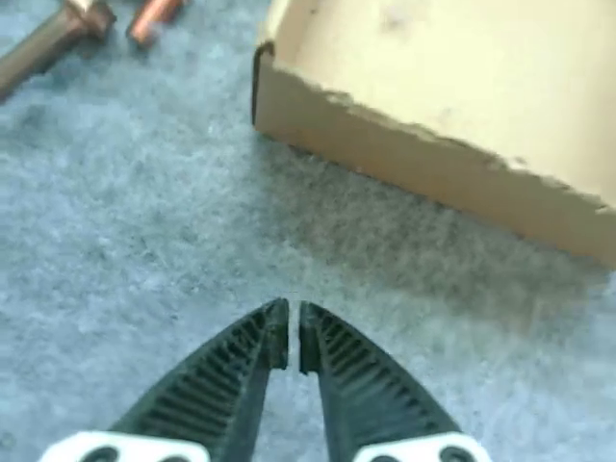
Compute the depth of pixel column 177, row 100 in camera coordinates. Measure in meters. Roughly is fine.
0.15

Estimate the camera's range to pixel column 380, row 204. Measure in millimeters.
156

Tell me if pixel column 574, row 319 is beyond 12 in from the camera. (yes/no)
no

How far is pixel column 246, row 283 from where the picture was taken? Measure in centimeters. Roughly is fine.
14

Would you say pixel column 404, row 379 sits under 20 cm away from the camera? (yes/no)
yes

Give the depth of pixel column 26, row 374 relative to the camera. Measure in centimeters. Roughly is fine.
13

